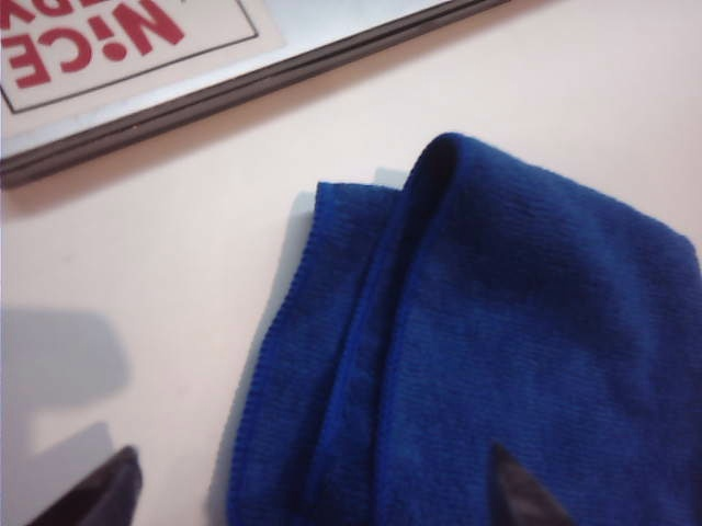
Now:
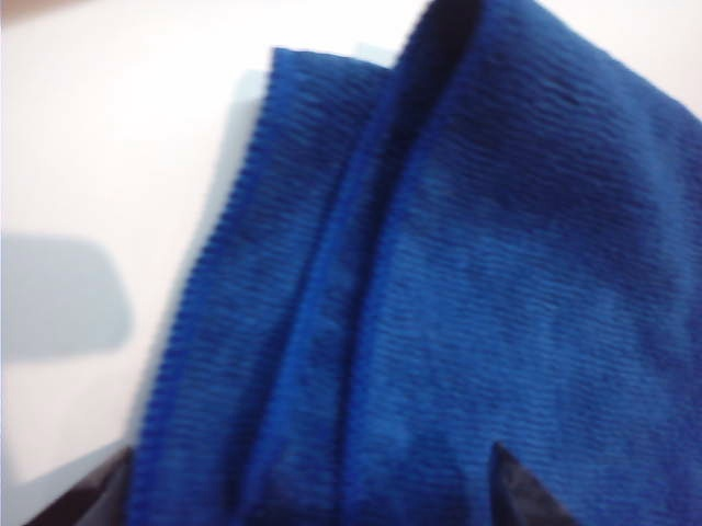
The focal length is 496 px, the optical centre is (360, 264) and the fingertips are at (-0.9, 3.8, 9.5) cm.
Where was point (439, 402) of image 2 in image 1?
[446, 435]
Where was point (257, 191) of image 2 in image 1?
[309, 279]
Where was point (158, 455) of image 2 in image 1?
[245, 466]
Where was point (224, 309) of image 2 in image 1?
[287, 363]
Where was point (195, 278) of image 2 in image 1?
[268, 341]
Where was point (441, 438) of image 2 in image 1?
[448, 463]
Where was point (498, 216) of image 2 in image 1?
[486, 294]
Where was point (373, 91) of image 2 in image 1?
[388, 208]
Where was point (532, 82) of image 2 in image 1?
[498, 204]
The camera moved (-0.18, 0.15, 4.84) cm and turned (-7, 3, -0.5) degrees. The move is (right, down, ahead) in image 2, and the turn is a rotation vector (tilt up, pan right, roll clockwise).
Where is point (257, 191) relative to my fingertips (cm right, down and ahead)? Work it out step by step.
Match in image 1: (309, 279)
Lens distortion: small
Corrected for the turn = (309, 279) rotated by (7, -3, 0.5) degrees = (282, 218)
Shift in y = 218 - 191 = 27 px
Pixels from centre = 218 - 264 = -46 px
Depth = (focal length * move down - pixels from centre * move ahead) / shift = (496 * 0.15 - (-46) * 4.84) / 27 = (74.4 - (-222.64)) / 27 = 297.04 / 27 = 11.0 cm
Right of the camera = (x - centre x) * depth / focal length = (257 - 360) * 11.0 / 496 = -2.3 cm
Down from the camera = (y - centre y) * depth / focal length = (191 - 264) * 11.0 / 496 = -1.6 cm
Offset = (right, down, depth) - fingertips = (-2.3, -1.6, 11.0) - (-0.9, 3.8, 9.5) = (-1.4, -5.4, 1.5) cm
Between the fingers? no
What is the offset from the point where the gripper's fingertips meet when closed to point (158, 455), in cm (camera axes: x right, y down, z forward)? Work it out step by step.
Match in image 1: (245, 466)
Lens distortion: small
Corrected for the turn = (245, 466) rotated by (7, -3, 0.5) degrees = (221, 399)
Shift in x = 221 - 158 = 63 px
Pixels from centre = 221 - 360 = -139 px
Depth = (focal length * move right - pixels from centre * move ahead) / shift = (496 * (-0.18) - (-139) * 4.84) / 63 = (-89.28 - (-672.76)) / 63 = 583.48 / 63 = 9.3 cm
Right of the camera = (x - centre x) * depth / focal length = (158 - 360) * 9.3 / 496 = -3.8 cm
Down from the camera = (y - centre y) * depth / focal length = (455 - 264) * 9.3 / 496 = 3.6 cm
Offset = (right, down, depth) - fingertips = (-3.8, 3.6, 9.3) - (-0.9, 3.8, 9.5) = (-2.9, -0.2, -0.2) cm
Between the fingers? maybe
